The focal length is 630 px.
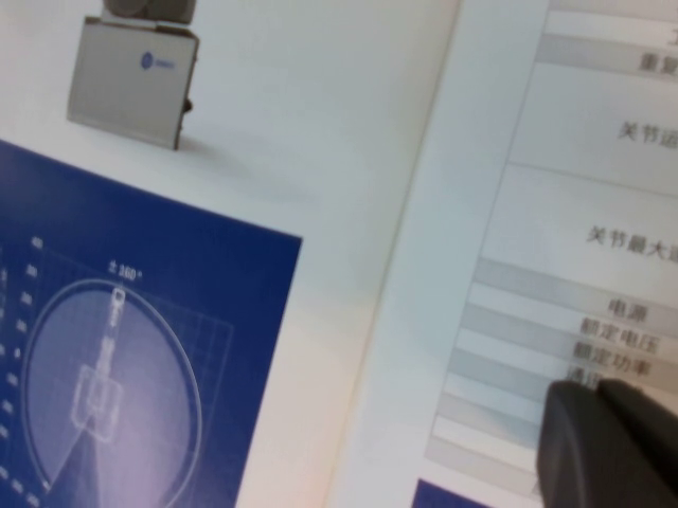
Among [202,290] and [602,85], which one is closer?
[602,85]

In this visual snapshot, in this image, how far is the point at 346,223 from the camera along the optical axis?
0.134 metres

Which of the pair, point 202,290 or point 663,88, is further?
point 202,290

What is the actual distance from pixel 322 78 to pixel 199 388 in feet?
0.250

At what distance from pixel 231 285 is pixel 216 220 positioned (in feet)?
0.051

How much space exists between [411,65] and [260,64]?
37 millimetres

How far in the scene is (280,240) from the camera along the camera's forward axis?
0.140 metres

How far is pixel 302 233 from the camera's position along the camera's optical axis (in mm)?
138

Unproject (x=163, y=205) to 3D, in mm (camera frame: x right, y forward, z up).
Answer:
(-41, 155, 16)

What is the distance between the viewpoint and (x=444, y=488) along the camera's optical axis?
0.122m

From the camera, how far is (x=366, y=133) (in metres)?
0.132

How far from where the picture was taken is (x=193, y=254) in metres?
0.151

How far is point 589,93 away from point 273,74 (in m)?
0.067

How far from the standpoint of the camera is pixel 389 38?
0.129 meters

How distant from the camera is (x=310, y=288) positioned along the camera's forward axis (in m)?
0.137

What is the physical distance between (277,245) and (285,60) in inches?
1.60

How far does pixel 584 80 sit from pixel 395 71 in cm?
3.7

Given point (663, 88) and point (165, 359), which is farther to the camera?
point (165, 359)

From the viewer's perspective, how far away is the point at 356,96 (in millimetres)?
133

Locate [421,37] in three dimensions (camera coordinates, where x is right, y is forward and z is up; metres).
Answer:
(0.017, 0.126, 0.046)

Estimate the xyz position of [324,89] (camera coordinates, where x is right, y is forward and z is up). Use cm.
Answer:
(-0.2, 13.6, 3.9)
